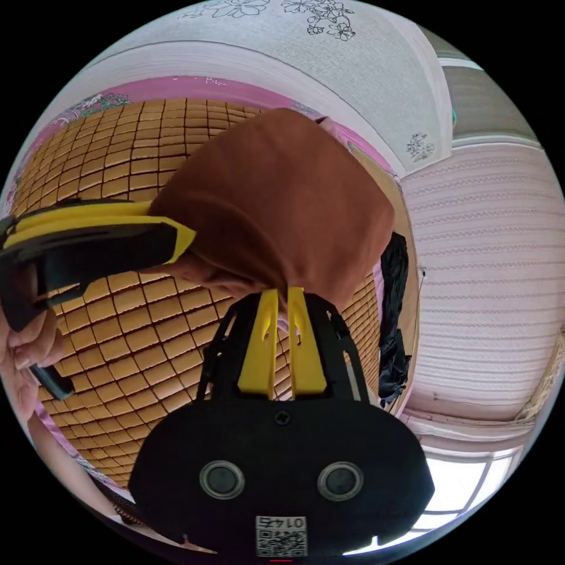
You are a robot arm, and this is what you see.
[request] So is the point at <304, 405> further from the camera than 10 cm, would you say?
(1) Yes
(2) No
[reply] (2) No
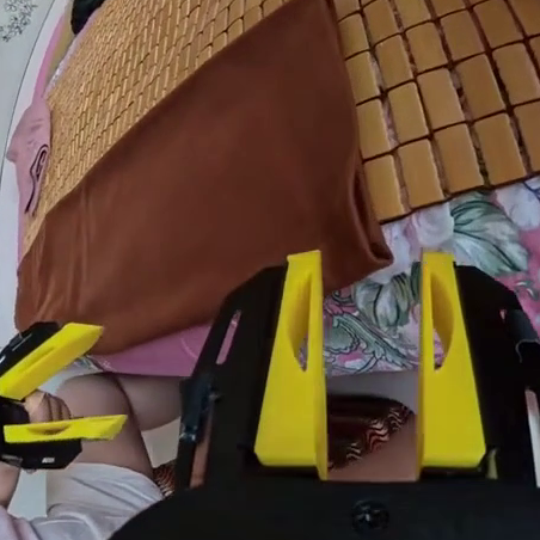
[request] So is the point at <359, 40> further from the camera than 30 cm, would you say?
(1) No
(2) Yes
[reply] (1) No
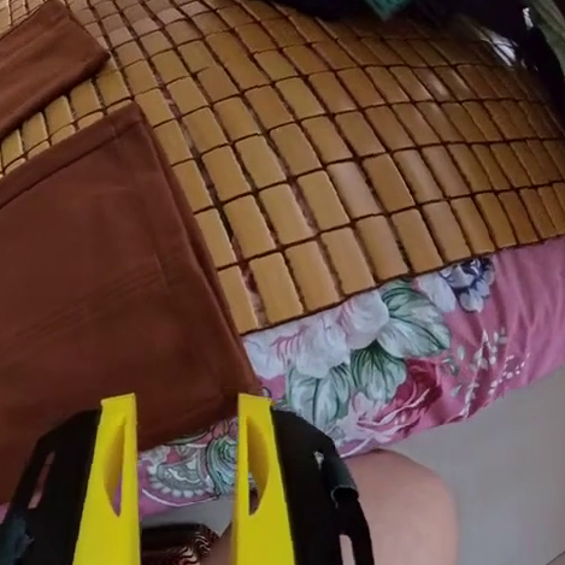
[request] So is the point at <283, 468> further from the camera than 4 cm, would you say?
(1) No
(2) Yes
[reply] (2) Yes
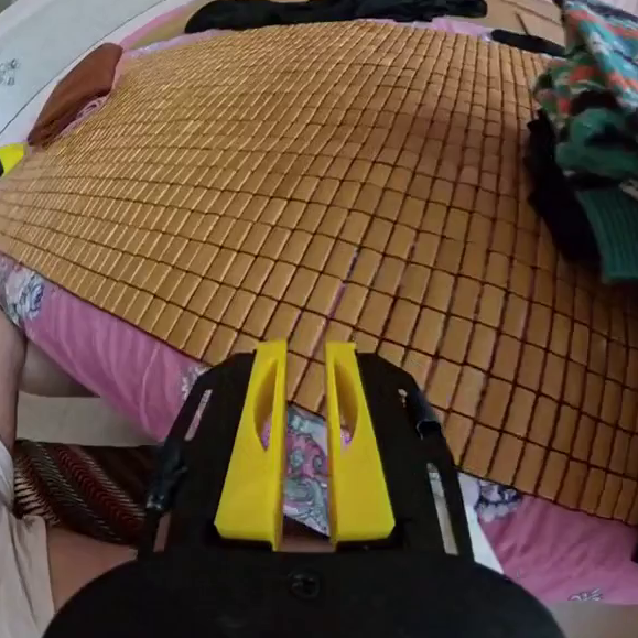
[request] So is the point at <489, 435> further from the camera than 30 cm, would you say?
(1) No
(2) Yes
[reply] (1) No
